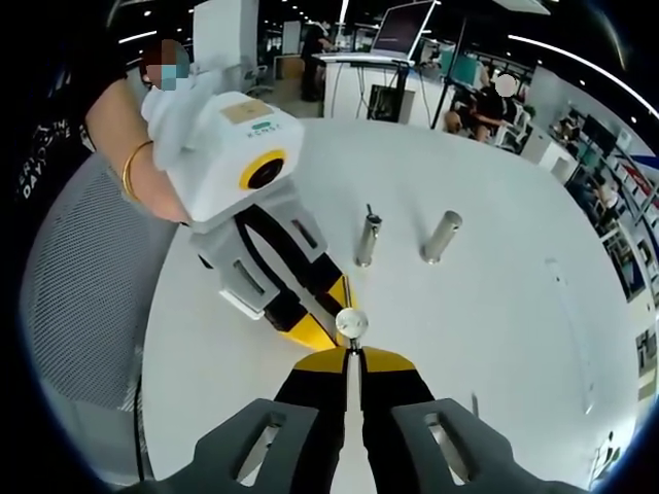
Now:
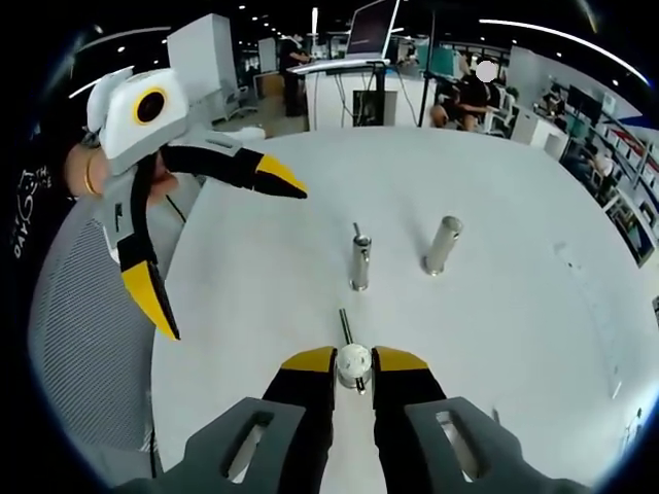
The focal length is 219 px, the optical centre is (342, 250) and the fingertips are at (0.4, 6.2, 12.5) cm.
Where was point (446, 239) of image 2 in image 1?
[447, 230]
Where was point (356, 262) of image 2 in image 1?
[364, 238]
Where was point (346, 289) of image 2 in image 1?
[350, 263]
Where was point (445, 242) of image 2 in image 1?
[445, 233]
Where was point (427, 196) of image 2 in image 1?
[432, 193]
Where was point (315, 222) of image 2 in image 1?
[328, 199]
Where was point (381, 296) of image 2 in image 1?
[381, 274]
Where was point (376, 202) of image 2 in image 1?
[386, 190]
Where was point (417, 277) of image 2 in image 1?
[415, 262]
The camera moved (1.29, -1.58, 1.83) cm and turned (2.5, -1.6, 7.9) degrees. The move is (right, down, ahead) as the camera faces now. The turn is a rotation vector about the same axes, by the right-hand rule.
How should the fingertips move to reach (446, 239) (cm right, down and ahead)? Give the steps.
Match in image 1: (447, 230)
Lens distortion: too large to triangulate
Depth ≈ 17.2 cm
Right of the camera ≈ 8.9 cm
Down from the camera ≈ -1.0 cm
Offset = (right, down, depth) − fingertips = (8.9, -1.0, 17.2) − (0.4, 6.2, 12.5) = (8.5, -7.2, 4.7) cm
Is that point where the fingertips would close? no
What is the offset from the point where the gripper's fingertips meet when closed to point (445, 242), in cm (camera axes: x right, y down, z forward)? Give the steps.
Match in image 1: (445, 233)
Lens distortion: too large to triangulate
Depth ≈ 17.5 cm
Right of the camera ≈ 8.9 cm
Down from the camera ≈ -0.7 cm
Offset = (right, down, depth) − fingertips = (8.9, -0.7, 17.5) − (0.4, 6.2, 12.5) = (8.5, -6.9, 5.0) cm
Is that point where the fingertips would close? no
